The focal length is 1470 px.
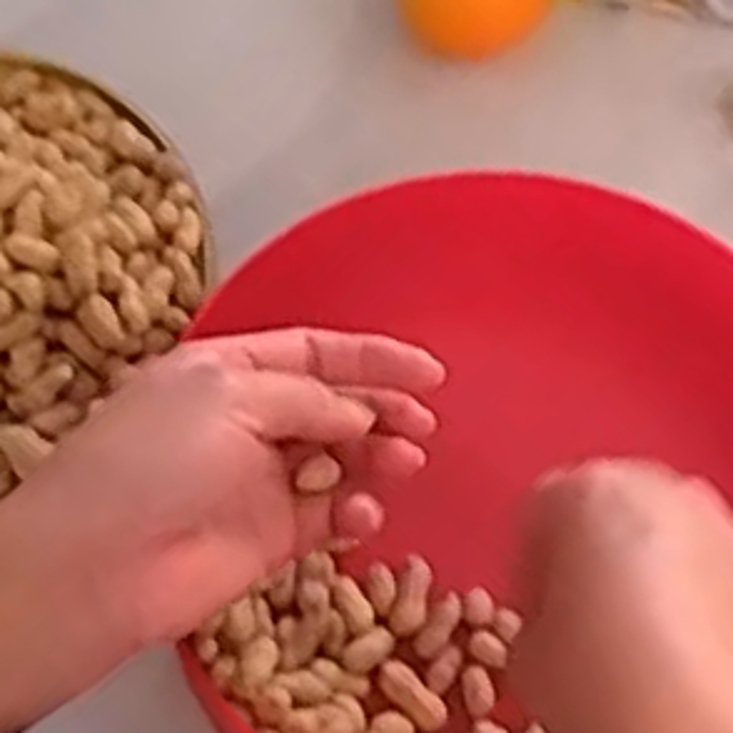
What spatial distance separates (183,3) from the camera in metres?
0.682

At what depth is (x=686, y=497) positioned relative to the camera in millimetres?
403

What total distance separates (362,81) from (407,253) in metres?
0.144

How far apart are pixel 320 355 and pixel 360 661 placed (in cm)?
11.6

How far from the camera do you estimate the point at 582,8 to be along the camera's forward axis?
25.98 inches

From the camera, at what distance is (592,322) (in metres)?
0.532

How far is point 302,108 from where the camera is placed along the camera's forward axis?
645 mm

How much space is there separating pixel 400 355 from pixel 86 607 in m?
0.137

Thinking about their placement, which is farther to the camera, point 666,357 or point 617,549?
point 666,357

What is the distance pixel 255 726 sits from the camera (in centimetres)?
49.9

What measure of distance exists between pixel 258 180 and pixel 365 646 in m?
0.209

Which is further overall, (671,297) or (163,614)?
(671,297)

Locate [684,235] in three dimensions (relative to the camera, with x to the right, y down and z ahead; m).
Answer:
(0.110, -0.046, 0.522)

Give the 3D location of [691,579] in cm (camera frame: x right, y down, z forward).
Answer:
(8.2, 5.4, 38.2)

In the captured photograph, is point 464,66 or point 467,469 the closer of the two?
point 467,469

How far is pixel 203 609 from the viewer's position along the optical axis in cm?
42.7

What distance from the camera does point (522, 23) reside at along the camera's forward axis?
64.3cm

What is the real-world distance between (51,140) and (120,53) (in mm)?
99

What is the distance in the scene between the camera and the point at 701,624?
1.224 feet

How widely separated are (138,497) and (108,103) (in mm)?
265

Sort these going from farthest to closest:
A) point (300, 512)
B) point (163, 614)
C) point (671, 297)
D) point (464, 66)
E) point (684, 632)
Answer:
point (464, 66) → point (671, 297) → point (300, 512) → point (163, 614) → point (684, 632)

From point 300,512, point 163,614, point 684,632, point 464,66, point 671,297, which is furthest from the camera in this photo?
point 464,66

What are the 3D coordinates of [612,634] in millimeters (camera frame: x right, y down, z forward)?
(60, 66, 371)
